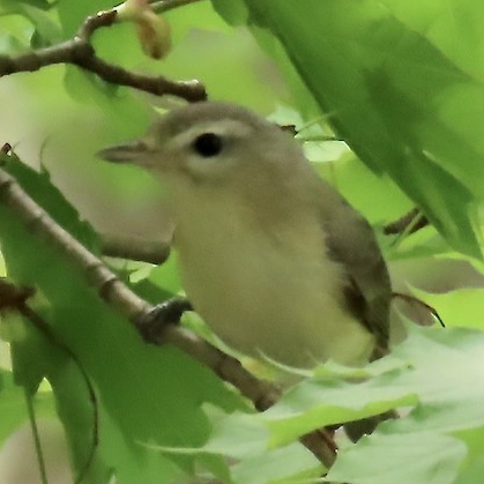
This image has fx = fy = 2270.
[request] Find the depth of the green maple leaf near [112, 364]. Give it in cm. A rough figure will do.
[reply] 36 centimetres
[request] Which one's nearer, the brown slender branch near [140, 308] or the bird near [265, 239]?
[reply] the brown slender branch
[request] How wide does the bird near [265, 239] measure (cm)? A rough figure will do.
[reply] 5 centimetres
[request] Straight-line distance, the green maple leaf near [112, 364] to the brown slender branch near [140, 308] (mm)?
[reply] 23 millimetres
